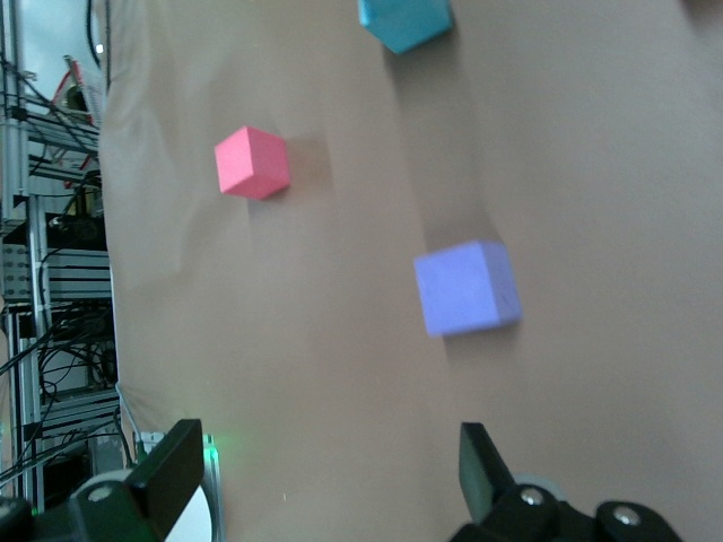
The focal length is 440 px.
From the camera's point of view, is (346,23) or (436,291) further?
(346,23)

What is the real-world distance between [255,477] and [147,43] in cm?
71.3

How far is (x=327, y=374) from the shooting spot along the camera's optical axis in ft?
1.60

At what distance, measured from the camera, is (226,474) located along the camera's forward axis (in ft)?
1.92

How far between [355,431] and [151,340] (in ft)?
1.35

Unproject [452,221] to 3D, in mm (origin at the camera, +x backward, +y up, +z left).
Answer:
(-404, 47, -81)

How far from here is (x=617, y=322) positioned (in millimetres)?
325

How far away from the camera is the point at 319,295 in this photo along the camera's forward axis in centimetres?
49.7

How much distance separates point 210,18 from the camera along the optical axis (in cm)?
63.5

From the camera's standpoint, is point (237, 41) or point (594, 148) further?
point (237, 41)

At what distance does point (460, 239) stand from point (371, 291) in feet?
0.36

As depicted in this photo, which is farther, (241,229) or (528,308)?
(241,229)

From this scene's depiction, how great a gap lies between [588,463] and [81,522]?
0.35 m

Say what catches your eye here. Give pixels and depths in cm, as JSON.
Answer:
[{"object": "blue block", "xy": [404, 20], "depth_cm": 39.2}]

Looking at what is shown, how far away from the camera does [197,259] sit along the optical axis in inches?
24.99

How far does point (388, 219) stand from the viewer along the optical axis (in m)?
0.45

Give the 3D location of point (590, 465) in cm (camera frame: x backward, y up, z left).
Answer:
(-33.3, -14.9, -17.4)

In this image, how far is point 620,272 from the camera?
1.065 feet
